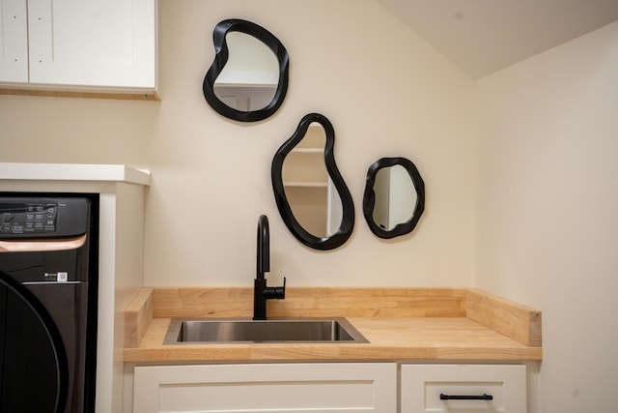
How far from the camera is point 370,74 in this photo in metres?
2.62

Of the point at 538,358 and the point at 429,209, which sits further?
the point at 429,209

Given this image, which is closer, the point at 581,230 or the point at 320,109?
the point at 581,230

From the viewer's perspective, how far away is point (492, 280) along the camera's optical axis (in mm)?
2461

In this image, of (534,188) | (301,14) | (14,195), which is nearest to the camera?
(14,195)

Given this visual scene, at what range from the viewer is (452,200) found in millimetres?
2660

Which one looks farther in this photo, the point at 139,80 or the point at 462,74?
the point at 462,74

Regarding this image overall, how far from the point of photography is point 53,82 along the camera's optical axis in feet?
7.16

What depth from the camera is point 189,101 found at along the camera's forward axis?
2523mm

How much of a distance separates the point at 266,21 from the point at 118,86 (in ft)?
2.33

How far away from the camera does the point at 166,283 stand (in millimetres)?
2508

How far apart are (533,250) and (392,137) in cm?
79

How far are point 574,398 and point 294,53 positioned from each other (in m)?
1.66

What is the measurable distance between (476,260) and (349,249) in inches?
21.6

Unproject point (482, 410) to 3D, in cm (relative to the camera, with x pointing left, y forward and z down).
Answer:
(-57, 204, 67)

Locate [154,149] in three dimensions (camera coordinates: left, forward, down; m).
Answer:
(0.63, 2.50, -0.23)

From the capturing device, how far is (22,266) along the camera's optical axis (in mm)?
1709

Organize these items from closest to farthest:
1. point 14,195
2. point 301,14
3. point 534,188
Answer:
1. point 14,195
2. point 534,188
3. point 301,14

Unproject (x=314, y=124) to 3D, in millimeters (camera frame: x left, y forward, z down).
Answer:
(-22, 2586, -344)

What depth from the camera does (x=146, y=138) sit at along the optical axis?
8.20 ft

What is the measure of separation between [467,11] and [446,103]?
526 millimetres

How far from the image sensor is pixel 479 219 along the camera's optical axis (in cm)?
261

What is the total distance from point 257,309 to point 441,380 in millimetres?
781
